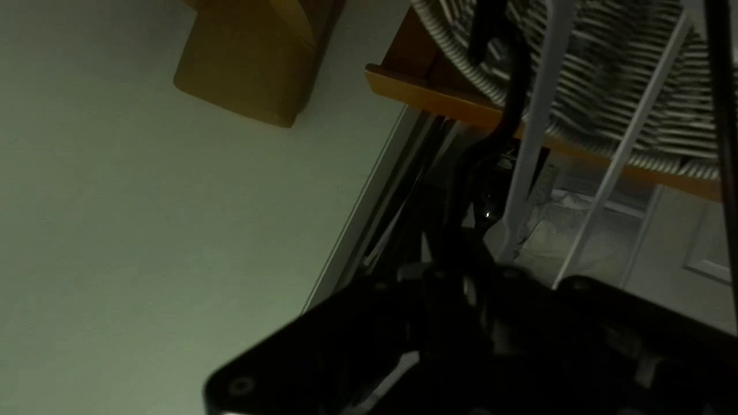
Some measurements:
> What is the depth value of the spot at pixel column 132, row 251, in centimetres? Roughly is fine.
204
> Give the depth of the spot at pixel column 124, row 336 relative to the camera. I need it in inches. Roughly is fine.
79
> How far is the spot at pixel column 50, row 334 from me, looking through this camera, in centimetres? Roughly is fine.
201
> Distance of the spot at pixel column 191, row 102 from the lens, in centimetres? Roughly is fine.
210
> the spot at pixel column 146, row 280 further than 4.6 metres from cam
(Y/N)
N
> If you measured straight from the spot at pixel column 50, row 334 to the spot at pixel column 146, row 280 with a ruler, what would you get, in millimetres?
508
